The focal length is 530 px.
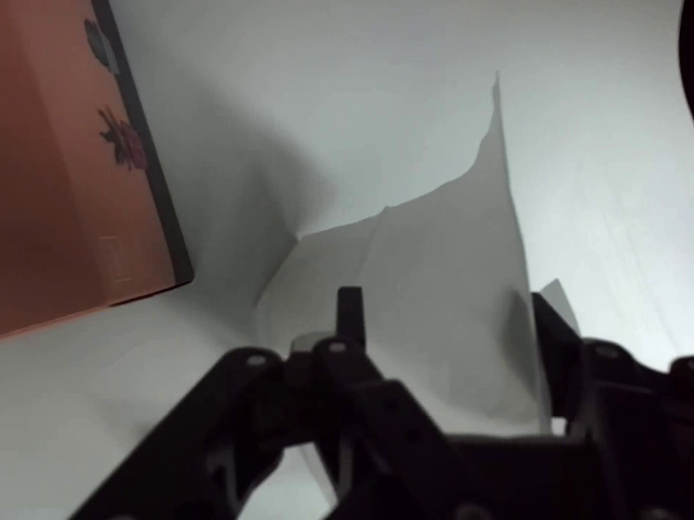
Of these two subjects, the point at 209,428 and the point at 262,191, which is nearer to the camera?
the point at 209,428

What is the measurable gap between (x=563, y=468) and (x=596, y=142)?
0.898 ft

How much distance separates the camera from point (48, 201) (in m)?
0.185

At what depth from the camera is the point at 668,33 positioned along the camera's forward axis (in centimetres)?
31.4

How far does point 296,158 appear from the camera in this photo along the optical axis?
31.3 cm

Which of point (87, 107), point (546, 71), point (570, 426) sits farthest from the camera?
point (546, 71)

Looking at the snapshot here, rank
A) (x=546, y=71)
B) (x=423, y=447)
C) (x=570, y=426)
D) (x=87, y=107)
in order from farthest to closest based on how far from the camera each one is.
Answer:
(x=546, y=71) → (x=87, y=107) → (x=570, y=426) → (x=423, y=447)

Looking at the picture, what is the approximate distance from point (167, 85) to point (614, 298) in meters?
0.295

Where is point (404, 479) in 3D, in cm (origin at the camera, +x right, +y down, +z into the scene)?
(0.8, 3.2, 7.6)

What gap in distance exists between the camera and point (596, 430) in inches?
3.62

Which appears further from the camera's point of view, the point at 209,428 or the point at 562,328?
the point at 562,328

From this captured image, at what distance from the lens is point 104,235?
20.3 cm

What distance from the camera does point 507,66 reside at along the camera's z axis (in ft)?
1.027

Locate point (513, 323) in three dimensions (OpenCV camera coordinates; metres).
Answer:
(0.053, 0.020, 0.169)

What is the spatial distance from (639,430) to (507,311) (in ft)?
0.272

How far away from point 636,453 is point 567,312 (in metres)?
0.255

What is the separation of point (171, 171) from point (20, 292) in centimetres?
14.2

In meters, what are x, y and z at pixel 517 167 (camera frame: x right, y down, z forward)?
(0.101, -0.055, 0.316)

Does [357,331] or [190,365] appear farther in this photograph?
[190,365]

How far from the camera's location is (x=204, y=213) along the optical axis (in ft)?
1.030

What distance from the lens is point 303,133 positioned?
12.31 inches

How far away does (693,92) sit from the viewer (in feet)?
1.677

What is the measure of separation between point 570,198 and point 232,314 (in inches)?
8.41
